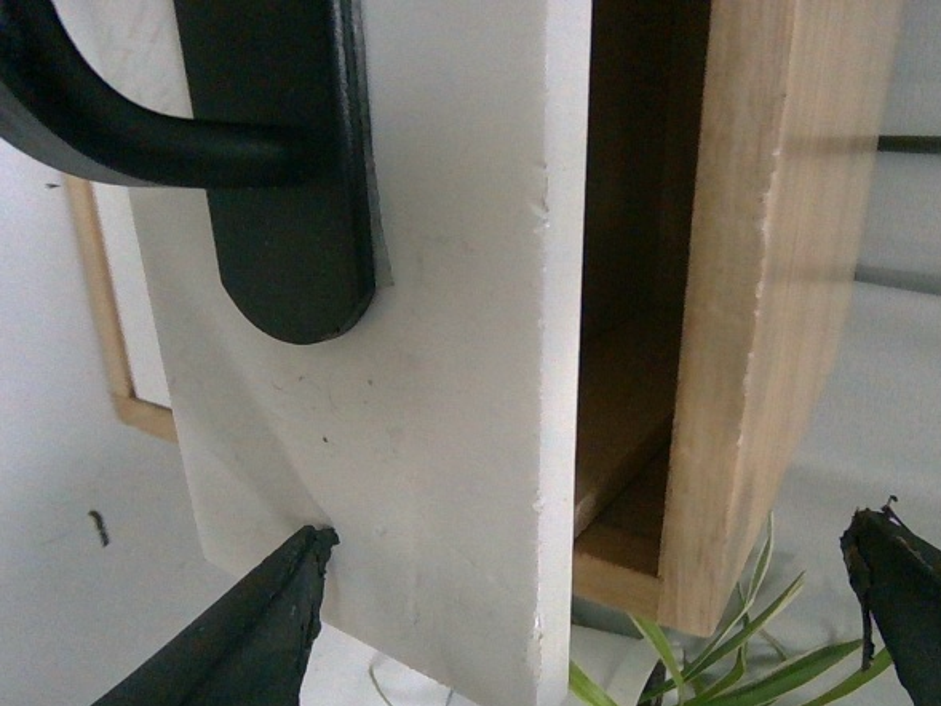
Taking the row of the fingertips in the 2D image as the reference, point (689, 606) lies below it.
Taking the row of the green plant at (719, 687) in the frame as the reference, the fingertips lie above it.
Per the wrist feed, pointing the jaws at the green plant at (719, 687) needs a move down.
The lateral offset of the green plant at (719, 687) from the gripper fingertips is 14.1 centimeters right.
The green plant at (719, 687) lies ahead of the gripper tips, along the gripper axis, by 21.2 centimeters.
